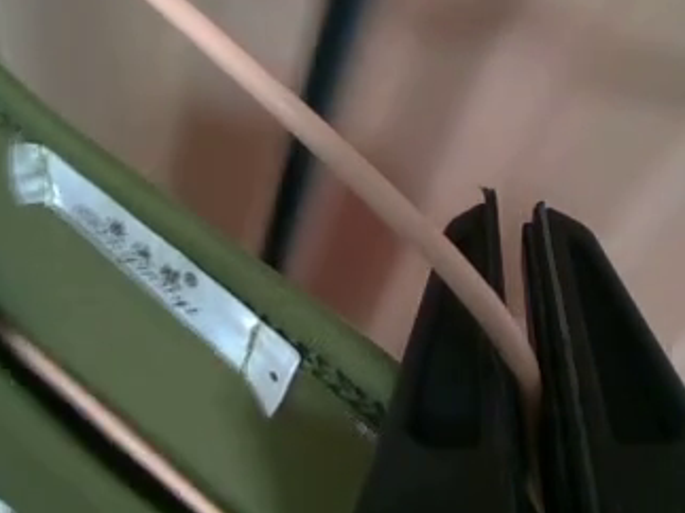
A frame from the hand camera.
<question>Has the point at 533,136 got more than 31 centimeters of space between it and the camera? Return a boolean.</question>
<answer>true</answer>
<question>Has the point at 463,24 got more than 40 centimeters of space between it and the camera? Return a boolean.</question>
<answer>true</answer>
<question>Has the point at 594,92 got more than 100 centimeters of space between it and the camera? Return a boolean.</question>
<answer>false</answer>
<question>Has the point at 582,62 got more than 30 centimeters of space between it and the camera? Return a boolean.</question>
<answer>true</answer>
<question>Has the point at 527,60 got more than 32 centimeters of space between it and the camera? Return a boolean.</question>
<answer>true</answer>
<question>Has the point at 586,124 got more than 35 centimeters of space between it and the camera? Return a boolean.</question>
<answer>true</answer>
